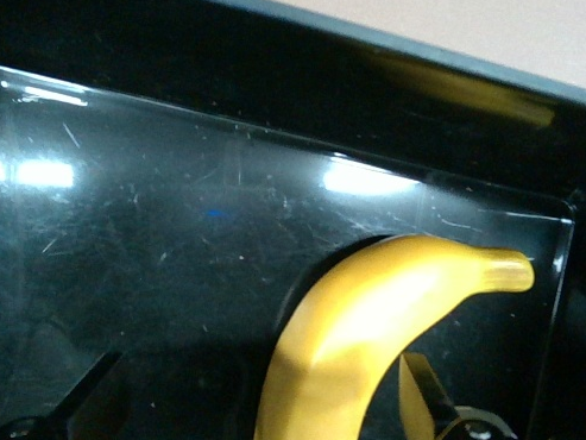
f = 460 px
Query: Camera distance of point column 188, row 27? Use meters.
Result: 0.109 meters.
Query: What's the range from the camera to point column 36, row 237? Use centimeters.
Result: 18.2 centimeters.
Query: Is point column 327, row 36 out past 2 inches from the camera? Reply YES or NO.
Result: YES.
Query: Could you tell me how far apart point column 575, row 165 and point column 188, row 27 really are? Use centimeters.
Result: 13.4 centimeters.
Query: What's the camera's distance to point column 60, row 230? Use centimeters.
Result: 18.3 centimeters.
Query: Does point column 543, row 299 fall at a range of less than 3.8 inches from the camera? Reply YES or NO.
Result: NO.
